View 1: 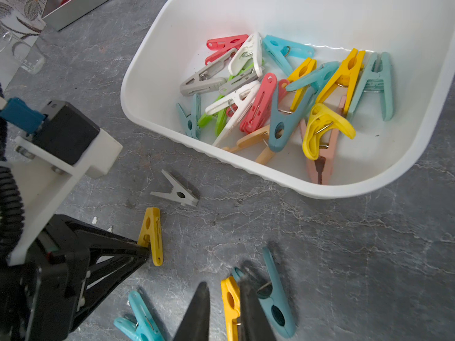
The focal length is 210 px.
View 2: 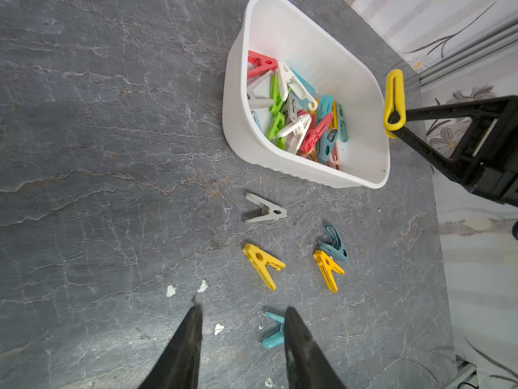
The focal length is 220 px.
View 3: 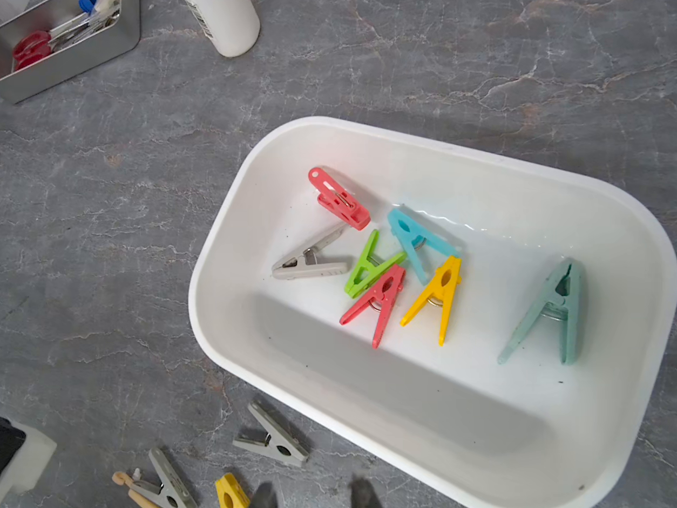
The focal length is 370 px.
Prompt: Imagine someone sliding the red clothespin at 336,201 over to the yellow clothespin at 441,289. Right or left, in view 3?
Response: right

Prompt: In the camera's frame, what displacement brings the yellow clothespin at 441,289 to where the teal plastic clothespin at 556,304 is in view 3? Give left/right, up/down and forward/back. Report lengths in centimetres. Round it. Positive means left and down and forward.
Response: [-6, +1, -2]

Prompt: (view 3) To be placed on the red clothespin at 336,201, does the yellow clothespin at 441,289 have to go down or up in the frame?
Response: up

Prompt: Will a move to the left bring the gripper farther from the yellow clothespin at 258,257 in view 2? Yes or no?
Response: yes

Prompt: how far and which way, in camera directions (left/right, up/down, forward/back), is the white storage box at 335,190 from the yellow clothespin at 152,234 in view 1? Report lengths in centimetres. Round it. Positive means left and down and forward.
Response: [-13, -5, -10]

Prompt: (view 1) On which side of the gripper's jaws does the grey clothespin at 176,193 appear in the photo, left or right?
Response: left

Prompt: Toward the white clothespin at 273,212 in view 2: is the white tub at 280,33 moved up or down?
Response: down

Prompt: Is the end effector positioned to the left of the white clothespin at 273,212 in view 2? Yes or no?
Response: yes

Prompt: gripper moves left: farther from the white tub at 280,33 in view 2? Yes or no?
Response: yes

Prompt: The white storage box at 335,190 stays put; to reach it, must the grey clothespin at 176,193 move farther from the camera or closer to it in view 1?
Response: closer

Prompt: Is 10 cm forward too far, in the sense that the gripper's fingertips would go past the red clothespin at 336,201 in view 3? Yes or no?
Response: no

